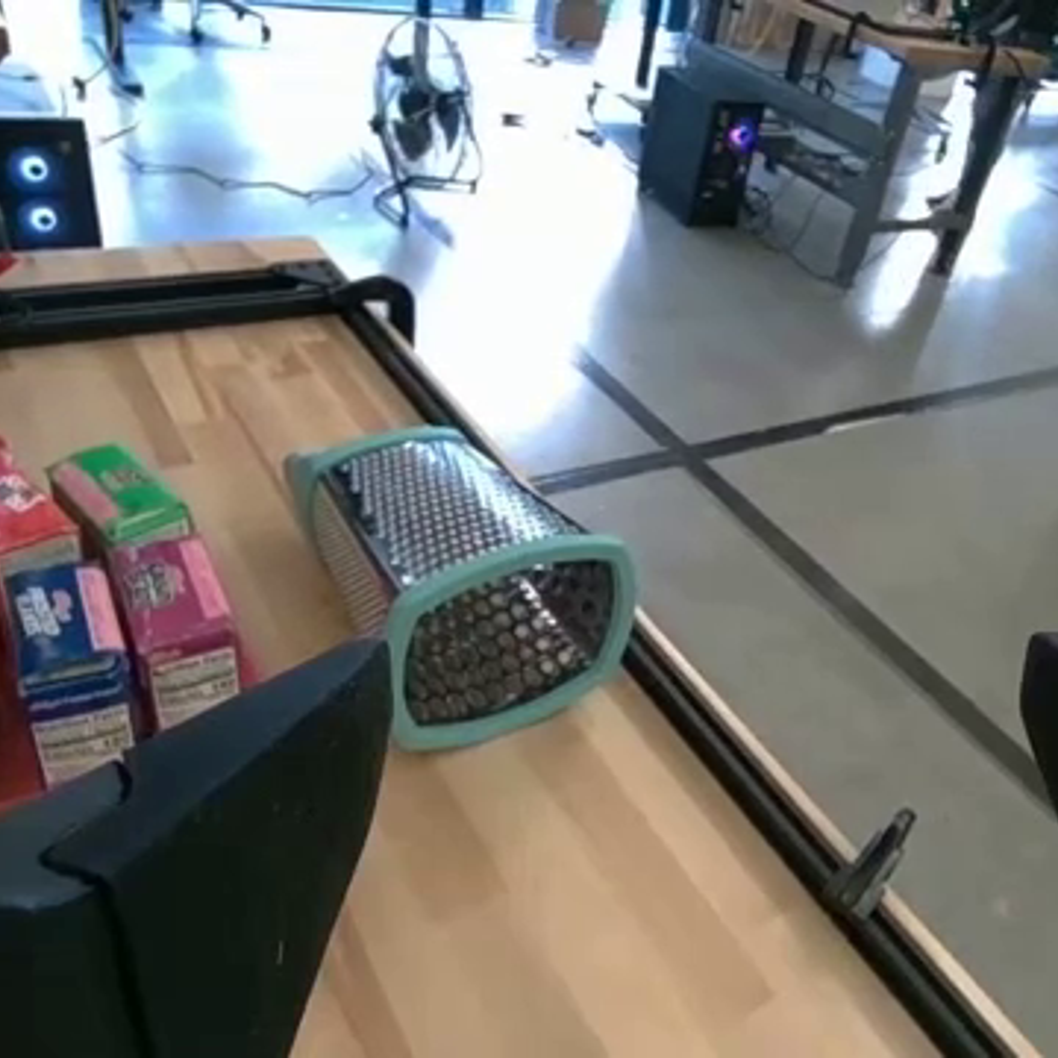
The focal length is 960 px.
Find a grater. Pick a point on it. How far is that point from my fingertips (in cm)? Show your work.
Where the fingertips would meet: pixel (734, 685), depth ≈ 10.9 cm
Grater: pixel (415, 504), depth ≈ 54.9 cm
Forward = object depth - fingertip depth = 54.9 - 10.9 = 44.0 cm
Right of the fingertips ≈ -14.0 cm
Down from the fingertips ≈ -2.9 cm
Straight-line distance = √(forward² + right² + down²) = √(44.0² + (-14.0)² + (-2.9)²) = 46.3 cm
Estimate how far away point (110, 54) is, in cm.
364.0
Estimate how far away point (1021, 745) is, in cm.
185.4
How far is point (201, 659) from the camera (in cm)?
42.3
